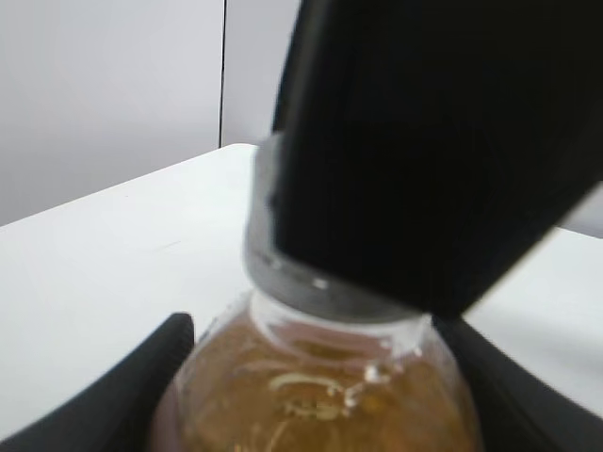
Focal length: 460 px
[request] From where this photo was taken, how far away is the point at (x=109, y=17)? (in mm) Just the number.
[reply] 569
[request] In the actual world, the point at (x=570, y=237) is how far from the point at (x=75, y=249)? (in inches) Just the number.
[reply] 20.8
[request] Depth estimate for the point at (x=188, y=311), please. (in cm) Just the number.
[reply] 34.8
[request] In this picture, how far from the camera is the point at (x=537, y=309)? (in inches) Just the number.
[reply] 15.9
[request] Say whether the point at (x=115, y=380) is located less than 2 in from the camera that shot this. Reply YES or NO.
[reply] NO
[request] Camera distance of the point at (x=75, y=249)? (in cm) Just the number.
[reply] 40.7
